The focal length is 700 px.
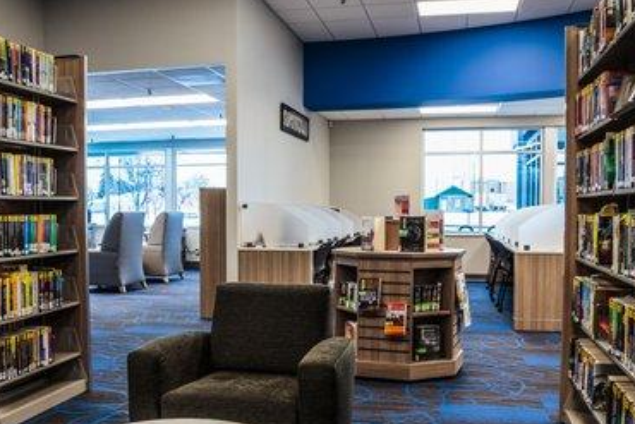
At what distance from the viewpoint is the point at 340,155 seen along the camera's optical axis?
39.0 feet

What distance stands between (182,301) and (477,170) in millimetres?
5720

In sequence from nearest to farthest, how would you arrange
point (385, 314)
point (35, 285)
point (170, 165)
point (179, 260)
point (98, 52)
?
point (35, 285) → point (385, 314) → point (98, 52) → point (179, 260) → point (170, 165)

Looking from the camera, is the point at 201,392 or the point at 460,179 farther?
the point at 460,179

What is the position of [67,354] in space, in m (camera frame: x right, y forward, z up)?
(-1.63, 4.44, -0.93)

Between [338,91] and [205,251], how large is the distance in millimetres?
3106

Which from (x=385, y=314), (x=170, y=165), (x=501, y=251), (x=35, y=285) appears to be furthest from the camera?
(x=170, y=165)

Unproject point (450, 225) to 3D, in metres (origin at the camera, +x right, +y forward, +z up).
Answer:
(2.26, 12.05, -0.24)

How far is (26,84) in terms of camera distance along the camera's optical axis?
4009 mm

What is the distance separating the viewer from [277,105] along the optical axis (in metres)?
8.00

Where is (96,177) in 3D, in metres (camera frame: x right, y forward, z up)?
(-5.06, 15.87, 0.78)

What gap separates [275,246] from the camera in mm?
6851

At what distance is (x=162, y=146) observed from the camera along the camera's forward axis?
50.4 feet

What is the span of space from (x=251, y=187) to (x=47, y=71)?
2974 mm

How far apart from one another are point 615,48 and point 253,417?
2.10m

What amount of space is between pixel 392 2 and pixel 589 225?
464 centimetres

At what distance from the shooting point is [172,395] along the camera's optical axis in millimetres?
2806

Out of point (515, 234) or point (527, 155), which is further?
point (527, 155)

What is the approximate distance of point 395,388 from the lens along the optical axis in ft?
15.3

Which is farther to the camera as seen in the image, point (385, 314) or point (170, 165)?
point (170, 165)

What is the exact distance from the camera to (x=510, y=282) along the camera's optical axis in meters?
8.49

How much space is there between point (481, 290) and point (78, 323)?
697 cm

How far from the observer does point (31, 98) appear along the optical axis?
423 centimetres
